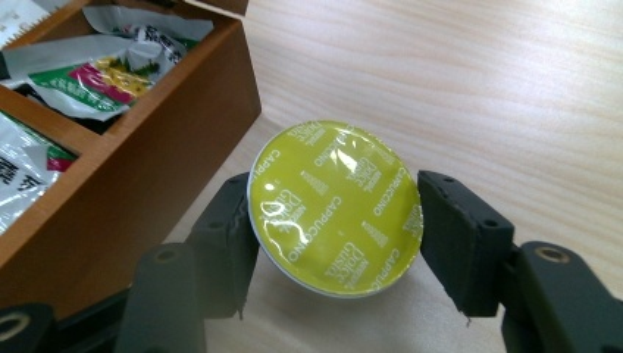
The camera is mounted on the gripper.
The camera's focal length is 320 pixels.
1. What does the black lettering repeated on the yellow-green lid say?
It's white lettering, saying "CAPPUCCINO"
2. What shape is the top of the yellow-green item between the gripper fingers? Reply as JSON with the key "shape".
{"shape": "round"}
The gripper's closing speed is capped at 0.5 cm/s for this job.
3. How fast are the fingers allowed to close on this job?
The fingers may close at up to 0.5 cm/s.
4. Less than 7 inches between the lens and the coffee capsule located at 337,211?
yes
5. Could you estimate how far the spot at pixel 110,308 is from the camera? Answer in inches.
2.4 inches
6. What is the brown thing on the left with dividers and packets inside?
Wooden compartment box
